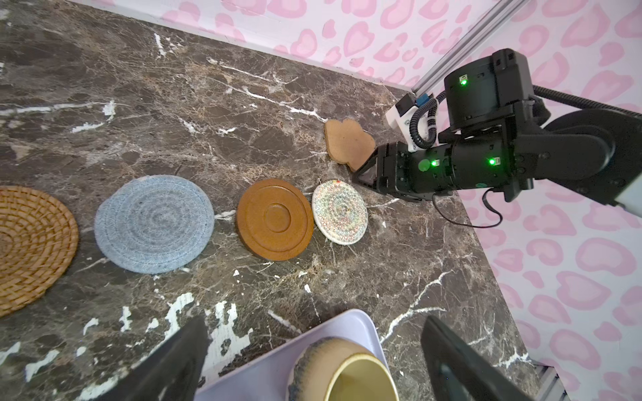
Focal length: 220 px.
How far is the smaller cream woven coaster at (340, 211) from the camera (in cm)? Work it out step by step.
Actual span ≈ 10.4 cm
Edges: (333, 180), (346, 244)
Span in the image = √((346 − 333)² + (244 − 180)²) = 65 px
Depth = focal length × actual span ÷ span in the image = 220 × 10.4 ÷ 65 = 35.2 cm
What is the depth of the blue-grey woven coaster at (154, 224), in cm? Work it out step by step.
Actual span ≈ 10.3 cm
Edges: (149, 175), (159, 273)
Span in the image = √((159 − 149)² + (273 − 175)²) = 99 px
Depth = focal length × actual span ÷ span in the image = 220 × 10.3 ÷ 99 = 22.9 cm
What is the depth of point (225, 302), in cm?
25.4
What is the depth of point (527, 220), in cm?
52.5
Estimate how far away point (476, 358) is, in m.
0.068
